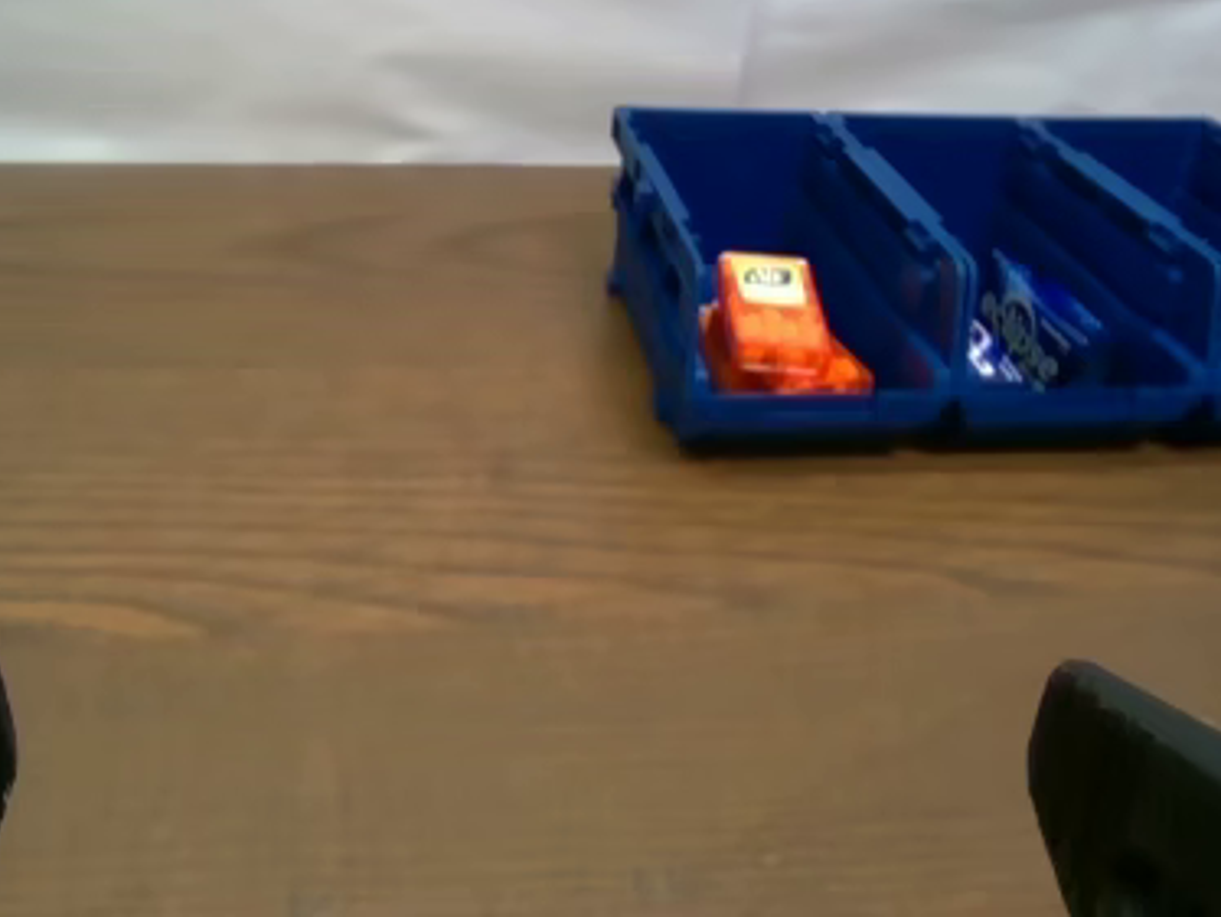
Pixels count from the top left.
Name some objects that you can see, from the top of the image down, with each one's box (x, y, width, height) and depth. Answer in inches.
blue plastic bin: [610, 108, 356, 336]; 19.3 in
blue packet: [979, 251, 131, 137]; 16.8 in
orange packet: [702, 251, 170, 141]; 15.4 in

